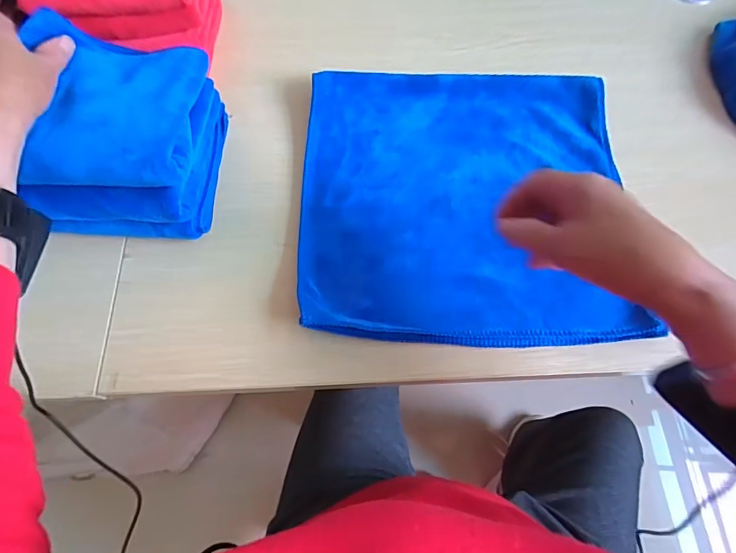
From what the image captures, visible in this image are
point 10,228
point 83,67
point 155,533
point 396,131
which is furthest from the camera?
point 155,533

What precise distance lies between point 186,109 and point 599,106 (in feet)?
1.413

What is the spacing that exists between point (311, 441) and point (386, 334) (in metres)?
0.260

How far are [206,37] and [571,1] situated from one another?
486 millimetres

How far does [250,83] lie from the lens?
518mm

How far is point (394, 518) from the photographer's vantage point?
0.220 metres

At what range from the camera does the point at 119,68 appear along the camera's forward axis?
39.0cm

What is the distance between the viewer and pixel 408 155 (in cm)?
46.7

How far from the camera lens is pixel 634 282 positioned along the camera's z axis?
0.238 metres

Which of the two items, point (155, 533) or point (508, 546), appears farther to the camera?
point (155, 533)

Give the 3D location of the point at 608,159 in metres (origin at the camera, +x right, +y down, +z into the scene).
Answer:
(0.258, -0.125, 0.464)

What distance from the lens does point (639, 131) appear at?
0.488 m

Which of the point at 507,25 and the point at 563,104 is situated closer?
the point at 563,104

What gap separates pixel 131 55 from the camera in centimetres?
40.3

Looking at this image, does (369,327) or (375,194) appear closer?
(369,327)

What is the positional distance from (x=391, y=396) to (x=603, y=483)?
11.43 inches

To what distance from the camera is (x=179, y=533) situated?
1.034 meters

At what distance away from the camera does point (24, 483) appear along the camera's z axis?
0.715ft

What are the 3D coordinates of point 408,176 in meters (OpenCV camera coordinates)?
(0.043, -0.105, 0.455)

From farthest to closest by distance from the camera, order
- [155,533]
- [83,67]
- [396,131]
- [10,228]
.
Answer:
[155,533], [396,131], [83,67], [10,228]

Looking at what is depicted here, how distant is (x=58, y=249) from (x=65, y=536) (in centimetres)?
76.3

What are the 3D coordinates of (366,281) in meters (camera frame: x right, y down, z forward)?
(-0.002, 0.005, 0.411)

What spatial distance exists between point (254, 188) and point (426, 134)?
20.0 centimetres
